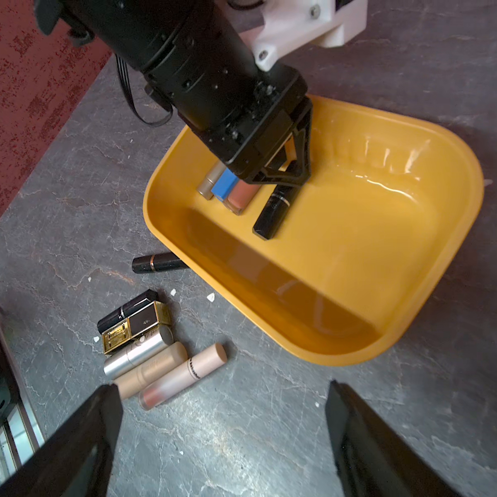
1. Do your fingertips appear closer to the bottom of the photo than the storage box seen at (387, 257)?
Yes
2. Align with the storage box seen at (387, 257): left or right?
Right
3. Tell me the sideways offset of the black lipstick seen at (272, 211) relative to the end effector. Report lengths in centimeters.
Right by 4.8 centimeters
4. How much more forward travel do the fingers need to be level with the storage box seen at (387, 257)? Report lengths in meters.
About 0.131 meters
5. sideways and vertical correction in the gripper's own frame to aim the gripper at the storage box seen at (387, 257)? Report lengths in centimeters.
Right by 13.1 centimeters / down by 2.1 centimeters
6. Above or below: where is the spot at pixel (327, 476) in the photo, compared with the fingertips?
Below
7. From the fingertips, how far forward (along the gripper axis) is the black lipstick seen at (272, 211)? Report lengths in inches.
About 7.2 inches
